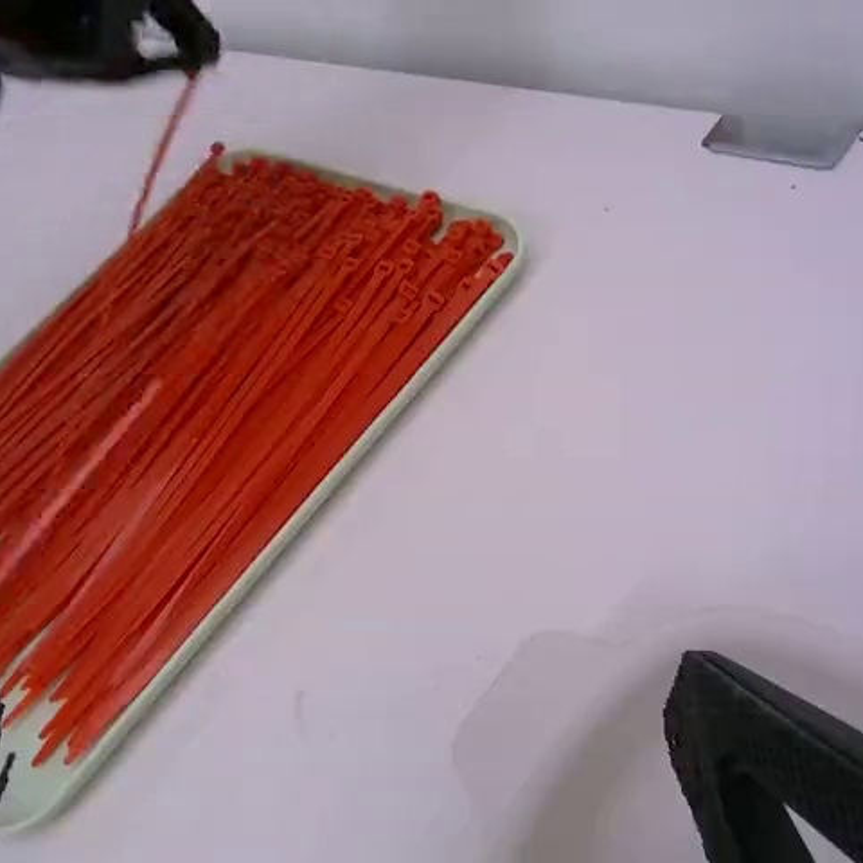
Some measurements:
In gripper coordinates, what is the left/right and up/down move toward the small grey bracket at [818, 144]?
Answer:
right: 245mm, then up: 53mm
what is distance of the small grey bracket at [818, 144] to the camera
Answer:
353mm
